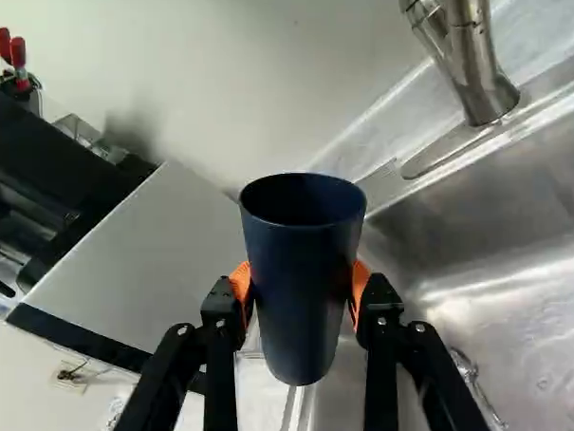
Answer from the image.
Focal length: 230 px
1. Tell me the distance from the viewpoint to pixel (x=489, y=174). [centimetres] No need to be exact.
27 cm
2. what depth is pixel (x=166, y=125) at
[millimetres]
551 mm
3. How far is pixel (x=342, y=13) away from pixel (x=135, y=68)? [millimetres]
410 mm
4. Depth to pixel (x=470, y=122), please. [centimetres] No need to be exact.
28 cm
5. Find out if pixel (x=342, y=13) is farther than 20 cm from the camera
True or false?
true
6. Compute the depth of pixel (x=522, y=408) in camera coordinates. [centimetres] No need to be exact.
24 cm
